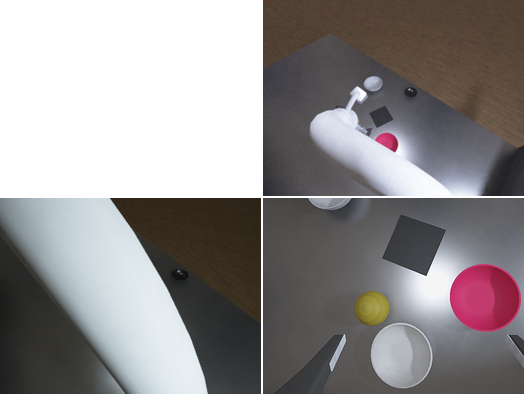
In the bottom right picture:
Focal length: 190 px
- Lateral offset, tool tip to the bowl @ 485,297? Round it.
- Should be 13 cm right.
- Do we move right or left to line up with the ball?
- I'd say left.
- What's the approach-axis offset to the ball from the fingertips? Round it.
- 18 cm ahead.
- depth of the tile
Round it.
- 39 cm, roughly.
